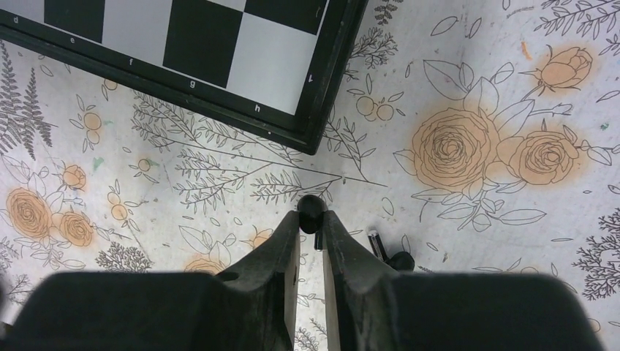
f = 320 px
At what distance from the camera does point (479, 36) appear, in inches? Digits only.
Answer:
5.6
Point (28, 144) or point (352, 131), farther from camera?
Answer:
point (28, 144)
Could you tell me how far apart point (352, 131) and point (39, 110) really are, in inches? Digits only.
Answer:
8.0
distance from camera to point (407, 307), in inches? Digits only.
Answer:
1.2
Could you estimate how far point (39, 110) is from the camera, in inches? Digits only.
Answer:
8.0
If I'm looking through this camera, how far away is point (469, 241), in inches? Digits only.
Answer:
6.5
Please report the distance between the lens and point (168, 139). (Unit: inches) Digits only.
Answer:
7.4
